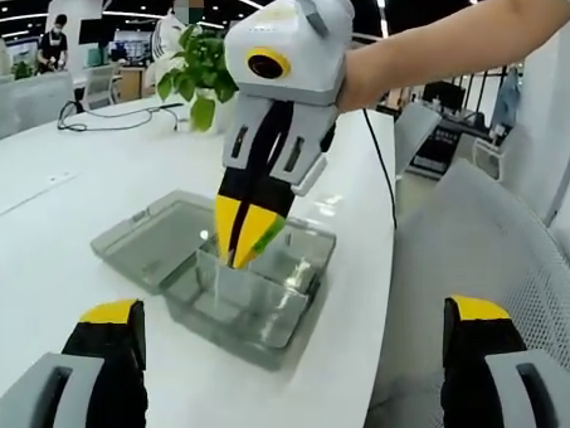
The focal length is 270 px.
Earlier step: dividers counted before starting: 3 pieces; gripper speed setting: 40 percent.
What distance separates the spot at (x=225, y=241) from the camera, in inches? Maybe 7.0 inches.
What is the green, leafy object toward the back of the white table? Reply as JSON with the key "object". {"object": "plant"}
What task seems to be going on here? A hand-held gripper with yellow tips is reaching into an open clear box, seemingly to place or remove a clear piece inside it.
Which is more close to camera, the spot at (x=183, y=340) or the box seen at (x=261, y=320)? the spot at (x=183, y=340)
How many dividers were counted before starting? 3 pieces
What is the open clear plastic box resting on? The white table
